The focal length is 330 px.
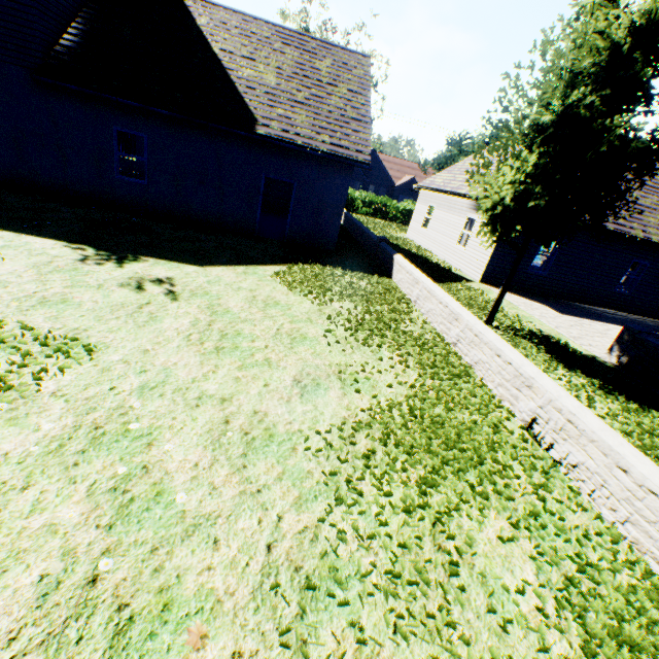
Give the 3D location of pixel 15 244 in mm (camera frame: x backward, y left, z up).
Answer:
(-6945, 6609, 1791)

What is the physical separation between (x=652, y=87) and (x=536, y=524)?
7.86 metres

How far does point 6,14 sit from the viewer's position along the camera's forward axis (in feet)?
30.7

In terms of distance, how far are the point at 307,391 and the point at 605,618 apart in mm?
3687

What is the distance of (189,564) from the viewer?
2498 mm

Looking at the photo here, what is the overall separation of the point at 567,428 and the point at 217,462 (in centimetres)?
452

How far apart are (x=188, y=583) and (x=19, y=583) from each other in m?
1.07

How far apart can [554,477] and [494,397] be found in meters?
1.63

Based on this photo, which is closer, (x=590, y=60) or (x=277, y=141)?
(x=590, y=60)

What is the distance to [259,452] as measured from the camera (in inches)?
141

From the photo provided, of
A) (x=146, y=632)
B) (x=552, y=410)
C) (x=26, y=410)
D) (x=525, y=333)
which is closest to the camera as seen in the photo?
(x=146, y=632)

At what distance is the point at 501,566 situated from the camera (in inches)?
121

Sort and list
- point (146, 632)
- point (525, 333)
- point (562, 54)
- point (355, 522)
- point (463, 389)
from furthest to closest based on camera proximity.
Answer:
point (525, 333) > point (562, 54) > point (463, 389) > point (355, 522) > point (146, 632)

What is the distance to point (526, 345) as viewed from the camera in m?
8.70

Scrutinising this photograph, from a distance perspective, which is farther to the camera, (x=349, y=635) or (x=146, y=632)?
(x=349, y=635)

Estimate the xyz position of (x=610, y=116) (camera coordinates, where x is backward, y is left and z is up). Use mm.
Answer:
(-6629, -5645, 4278)

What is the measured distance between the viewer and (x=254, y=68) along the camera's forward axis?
12.5m

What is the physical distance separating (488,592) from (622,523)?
2107mm

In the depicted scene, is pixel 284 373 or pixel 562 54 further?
pixel 562 54

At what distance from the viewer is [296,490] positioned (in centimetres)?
328

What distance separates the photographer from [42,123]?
10539mm

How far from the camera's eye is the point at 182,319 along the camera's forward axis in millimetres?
5766

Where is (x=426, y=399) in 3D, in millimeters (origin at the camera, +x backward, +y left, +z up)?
(-5215, -1540, -1100)
